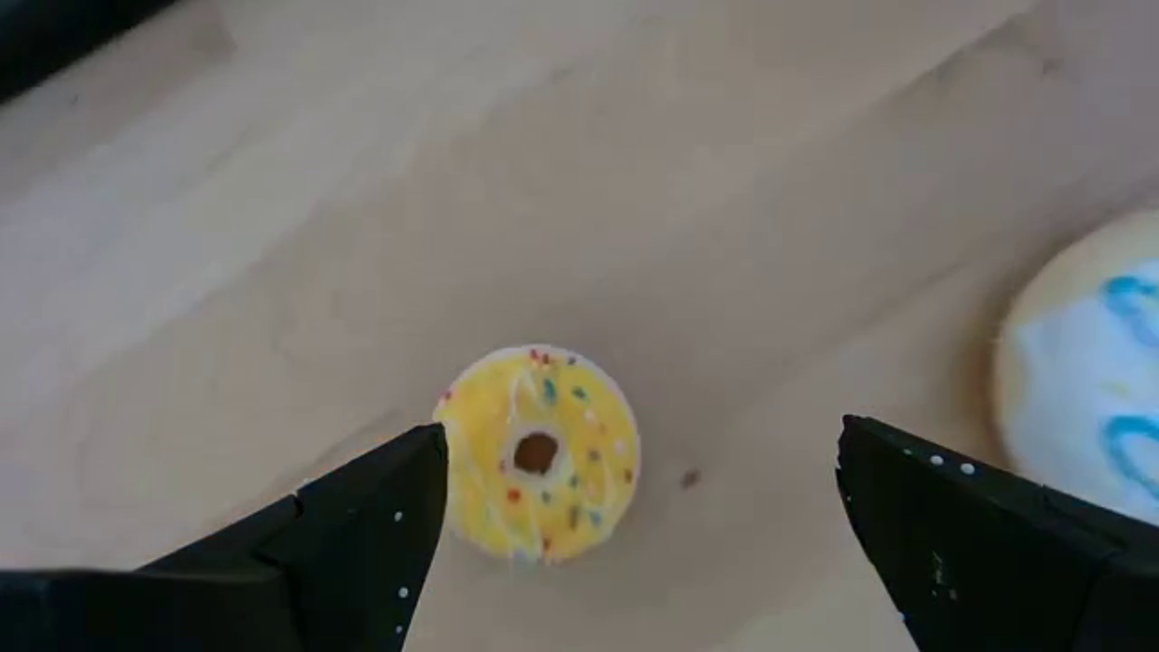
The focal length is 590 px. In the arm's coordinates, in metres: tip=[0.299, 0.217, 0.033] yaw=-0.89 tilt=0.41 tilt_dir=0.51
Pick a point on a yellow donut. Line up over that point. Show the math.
Yellow donut: pixel (533, 410)
Going straight down, the gripper lands at: (609, 413)
Error right in the image ≈ -0.020 m
Error up in the image ≈ 0.002 m
Image right, in the arm's axes = (cos(yaw), sin(yaw)) = (cos(-0.89), sin(-0.89)) = (0.629, -0.777)
Image up, in the arm's axes = (-sin(yaw), cos(yaw)) = (0.777, 0.629)
Move = error right × image right + error up × image up = -0.020 × (0.629, -0.777) + 0.002 × (0.777, 0.629) = (-0.011, 0.017) m
Target = tip + move = (0.299, 0.217) + (-0.011, 0.017) = (0.288, 0.234) m
Distance to move = √((-0.011)² + 0.017²) = 0.02025 m
Already lined up (within 0.02 m)? 0.02025 ≥ 0.02, so no
